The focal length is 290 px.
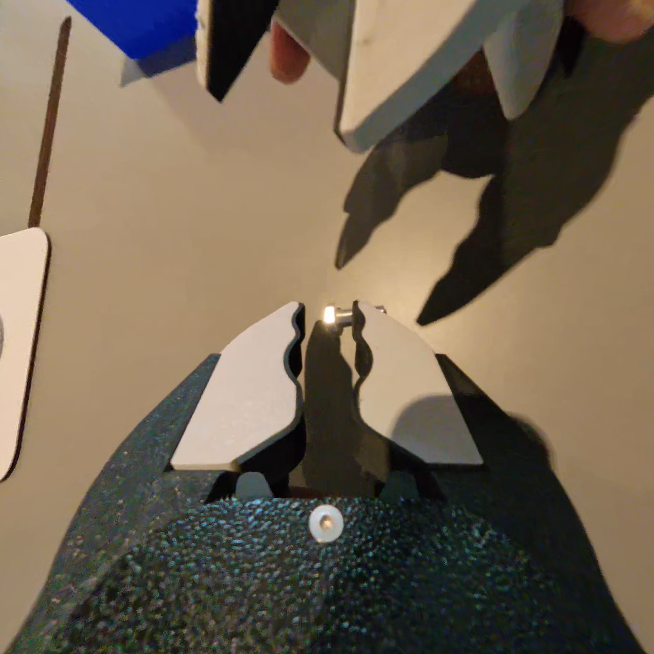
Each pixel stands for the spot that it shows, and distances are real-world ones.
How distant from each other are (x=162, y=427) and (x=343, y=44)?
132mm

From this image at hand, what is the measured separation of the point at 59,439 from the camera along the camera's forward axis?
8.74 inches

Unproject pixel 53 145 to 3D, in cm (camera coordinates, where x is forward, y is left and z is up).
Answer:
(29.3, 27.7, 18.3)

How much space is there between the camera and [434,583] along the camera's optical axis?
43 millimetres

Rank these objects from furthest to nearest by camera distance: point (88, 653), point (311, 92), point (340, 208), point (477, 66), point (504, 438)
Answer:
1. point (311, 92)
2. point (340, 208)
3. point (477, 66)
4. point (504, 438)
5. point (88, 653)

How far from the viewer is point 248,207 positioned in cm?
19.4

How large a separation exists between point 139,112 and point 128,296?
16.6 cm

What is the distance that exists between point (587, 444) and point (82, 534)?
162 millimetres

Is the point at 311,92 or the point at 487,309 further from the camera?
the point at 311,92

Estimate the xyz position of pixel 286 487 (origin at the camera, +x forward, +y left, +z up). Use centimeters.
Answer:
(15.3, 2.2, -8.7)

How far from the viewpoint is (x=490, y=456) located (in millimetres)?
65

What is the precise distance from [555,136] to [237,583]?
200 mm

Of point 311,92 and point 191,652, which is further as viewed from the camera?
point 311,92

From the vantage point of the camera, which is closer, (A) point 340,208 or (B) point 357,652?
(B) point 357,652

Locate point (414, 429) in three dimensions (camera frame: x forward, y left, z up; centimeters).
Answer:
(7.1, -2.2, -2.6)

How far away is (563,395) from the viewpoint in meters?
0.119

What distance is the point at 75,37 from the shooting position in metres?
0.311

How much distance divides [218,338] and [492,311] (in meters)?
0.157

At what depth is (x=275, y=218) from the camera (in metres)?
0.185

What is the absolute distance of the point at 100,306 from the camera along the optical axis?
23.0cm

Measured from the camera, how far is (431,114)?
15.9 centimetres

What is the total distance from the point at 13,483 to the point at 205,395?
0.290m

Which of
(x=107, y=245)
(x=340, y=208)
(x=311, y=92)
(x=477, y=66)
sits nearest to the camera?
(x=477, y=66)
